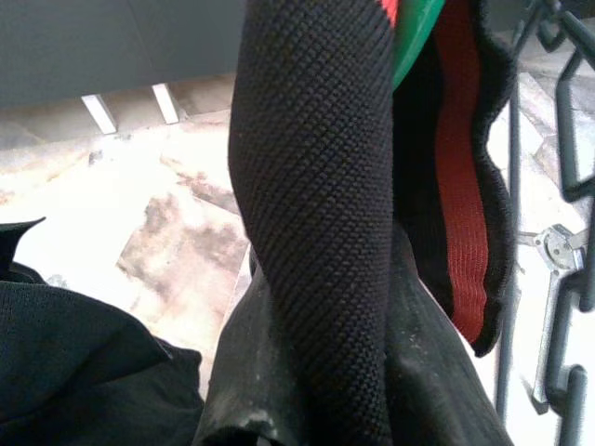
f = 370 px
Q1. How far would I have to move to get from the surface at <138, 272> to the surface at <538, 139> in a straight line? Roughly is fine.
A1. Looks like 46 in.

Q2. Give the 3D distance separating the surface at <538, 166> and the surface at <348, 399>. Roughly is fine.
A2. It's about 48 in.

Q3. In three-dimensional space, how far apart are the surface at <455, 147> and the surface at <33, 170>? Roughly is fine.
A3. That's roughly 48 in.

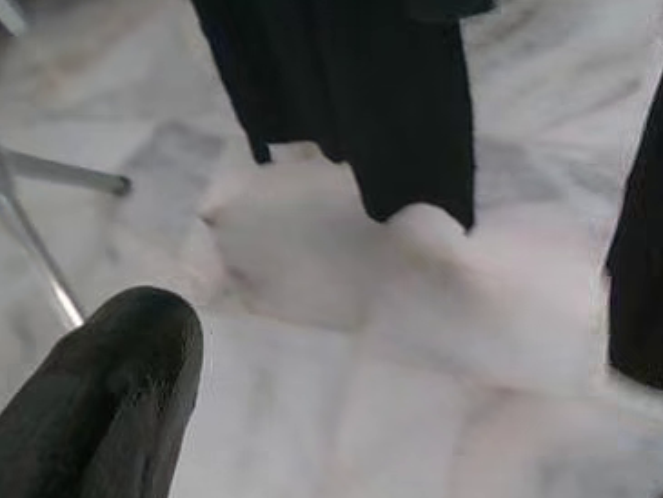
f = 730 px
Q4. How far would I have to move to get from the surface at <487, 422> to the surface at <257, 271> in a straight line? Roughly is fine.
A4. Looks like 14 in.

Q5. Give the 3D distance separating the surface at <122, 235> and the surface at <266, 471>. Roughly is fine.
A5. It's about 17 in.

Q6. In three-dimensional space, how far apart are the surface at <451, 271> and the surface at <565, 120>? Roughly is fine.
A6. That's roughly 11 in.

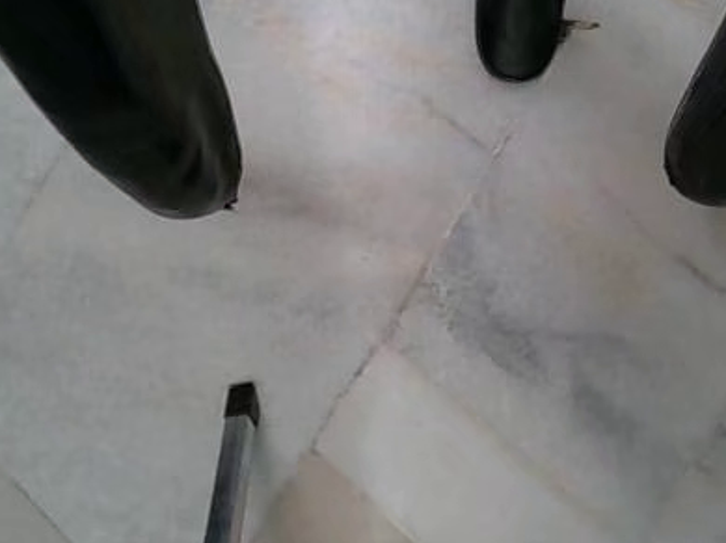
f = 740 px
Q7. How far would I have to move to get from the surface at <58, 374> to the surface at <403, 318> in a straight line? Roughly is fine.
A7. Looks like 12 in.

Q8. Give the 3D distance separating the surface at <641, 242> and the surface at <105, 291>. Roughly is fine.
A8. It's about 18 in.

Q9. In three-dimensional space, how far apart are the surface at <594, 125> and the surface at <360, 4>? Roughly is fine.
A9. That's roughly 9 in.

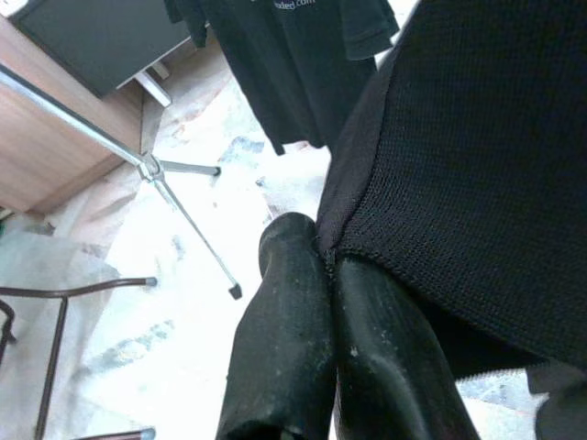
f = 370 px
Q10. How far would I have to move to get from the surface at <142, 389> to the surface at <117, 186> in a straight line? Roughly is fine.
A10. Looks like 30 in.

Q11. Give the 3D distance separating the surface at <468, 61> and the surface at <208, 325>. Roughly is fine.
A11. It's about 35 in.

